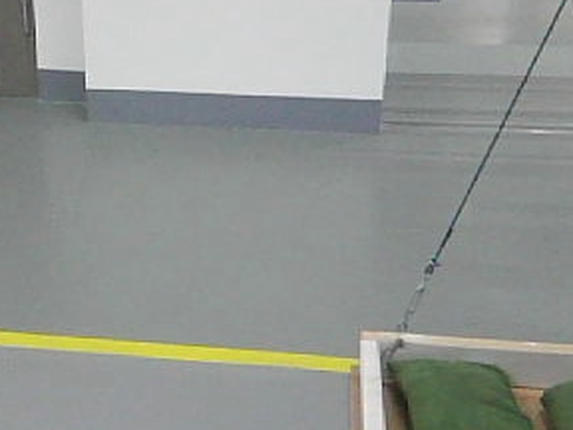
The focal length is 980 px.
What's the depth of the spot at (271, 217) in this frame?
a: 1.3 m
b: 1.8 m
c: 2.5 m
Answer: c
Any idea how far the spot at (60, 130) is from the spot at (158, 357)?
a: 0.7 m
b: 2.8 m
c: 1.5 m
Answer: c
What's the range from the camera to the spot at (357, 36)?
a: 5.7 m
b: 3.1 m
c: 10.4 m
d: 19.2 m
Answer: b
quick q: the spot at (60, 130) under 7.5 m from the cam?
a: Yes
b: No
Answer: a
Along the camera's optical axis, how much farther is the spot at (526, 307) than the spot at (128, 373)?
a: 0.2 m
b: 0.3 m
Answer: b
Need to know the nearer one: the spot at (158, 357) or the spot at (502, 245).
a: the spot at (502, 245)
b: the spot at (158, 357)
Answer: b
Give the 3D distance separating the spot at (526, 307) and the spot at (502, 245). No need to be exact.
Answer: 0.3 m
